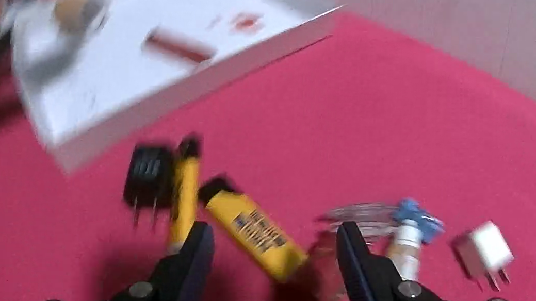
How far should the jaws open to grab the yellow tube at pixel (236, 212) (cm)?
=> 2.3
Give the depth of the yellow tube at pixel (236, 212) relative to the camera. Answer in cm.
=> 18.3
